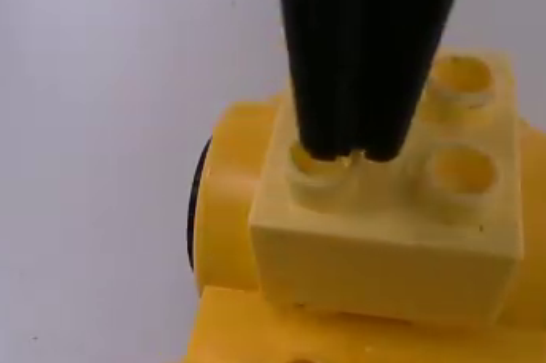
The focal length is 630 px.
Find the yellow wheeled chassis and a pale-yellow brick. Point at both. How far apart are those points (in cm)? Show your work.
Yellow wheeled chassis: pixel (364, 344), depth ≈ 8.7 cm
Pale-yellow brick: pixel (388, 270), depth ≈ 7.5 cm
Gap across the image ≈ 1.2 cm
Depth gap = 8.7 − 7.5 = 1.2 cm
Distance = √(gap across the image² + depth gap²) = √(1.2² + 1.2²) = 1.7 cm
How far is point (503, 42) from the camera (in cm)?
14.6
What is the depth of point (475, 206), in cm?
7.2
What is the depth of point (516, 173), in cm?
7.6
